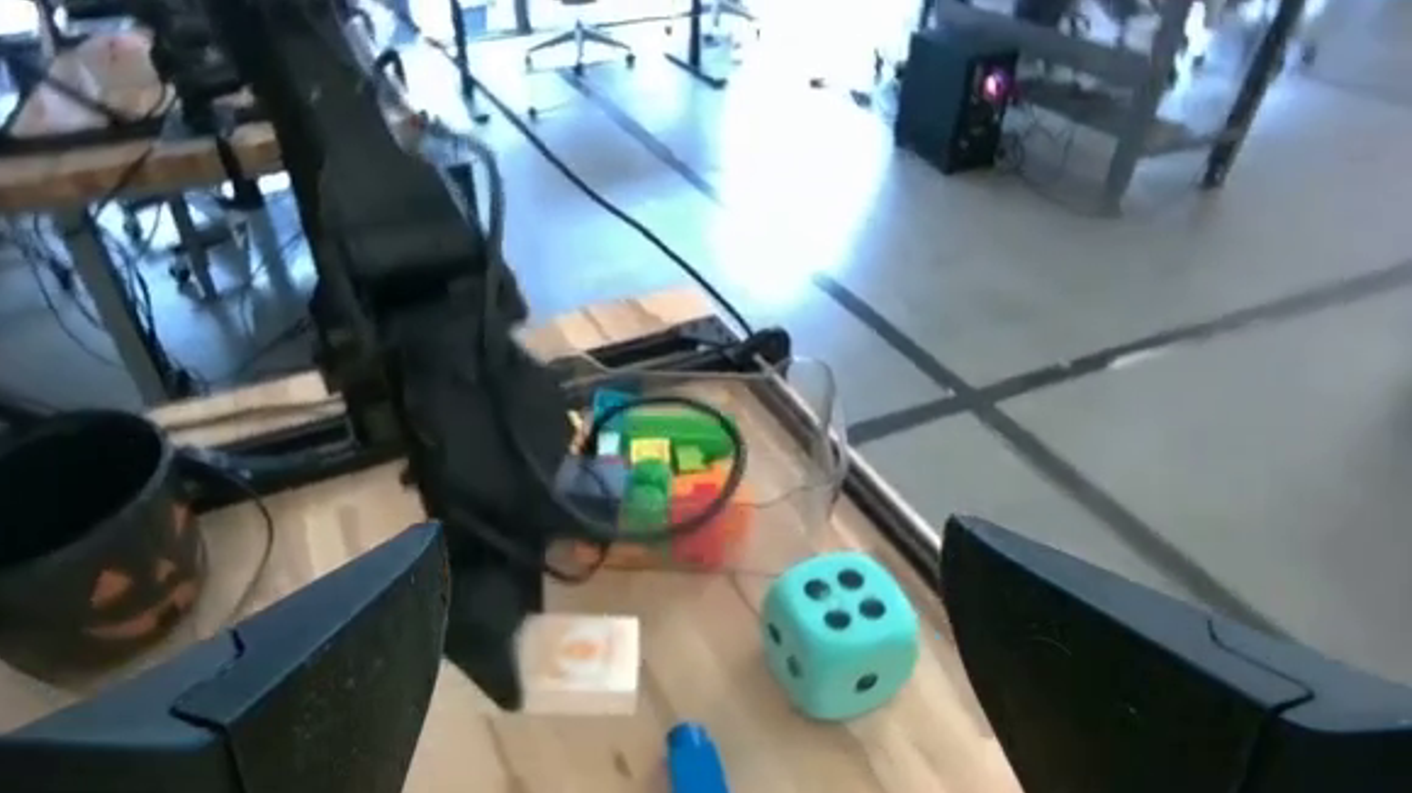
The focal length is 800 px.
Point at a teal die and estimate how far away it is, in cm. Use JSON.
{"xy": [841, 619], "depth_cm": 51.1}
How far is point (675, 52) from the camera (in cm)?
523.0
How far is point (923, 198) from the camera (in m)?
3.354
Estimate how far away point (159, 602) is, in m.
0.568
